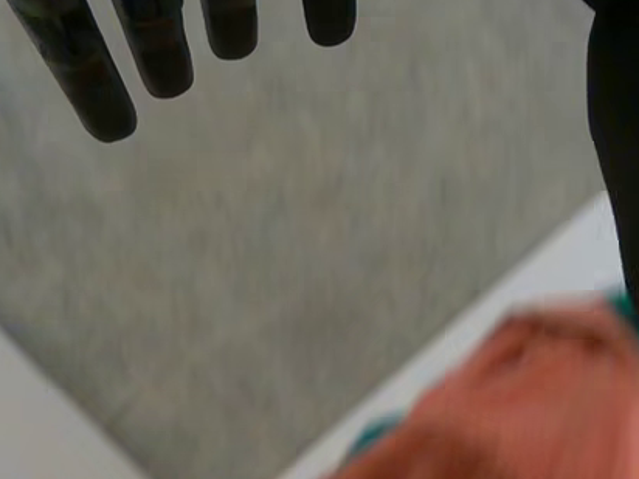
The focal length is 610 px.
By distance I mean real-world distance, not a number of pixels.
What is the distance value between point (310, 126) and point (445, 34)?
0.15m

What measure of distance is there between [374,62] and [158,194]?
214 millimetres

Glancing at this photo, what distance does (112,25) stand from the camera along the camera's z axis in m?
0.49

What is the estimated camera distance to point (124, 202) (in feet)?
1.65

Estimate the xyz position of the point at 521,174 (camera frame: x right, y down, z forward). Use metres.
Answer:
(0.188, -0.060, 0.561)

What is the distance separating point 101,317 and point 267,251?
146mm

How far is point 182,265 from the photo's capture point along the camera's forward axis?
513 millimetres

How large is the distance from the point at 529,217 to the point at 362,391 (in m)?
0.23

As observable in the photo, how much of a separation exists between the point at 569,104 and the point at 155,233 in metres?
0.39

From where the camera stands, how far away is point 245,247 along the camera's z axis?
1.712 ft

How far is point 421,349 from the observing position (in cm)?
54.7

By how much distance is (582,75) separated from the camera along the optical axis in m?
0.56

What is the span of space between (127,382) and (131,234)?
4.87 inches

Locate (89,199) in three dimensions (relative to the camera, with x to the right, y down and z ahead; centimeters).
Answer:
(-18.4, -3.2, 49.8)

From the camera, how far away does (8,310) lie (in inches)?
19.38

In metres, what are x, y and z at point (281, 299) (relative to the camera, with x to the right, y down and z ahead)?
(-0.033, 0.053, 0.530)

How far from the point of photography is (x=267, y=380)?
0.53 m

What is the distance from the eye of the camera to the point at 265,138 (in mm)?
519
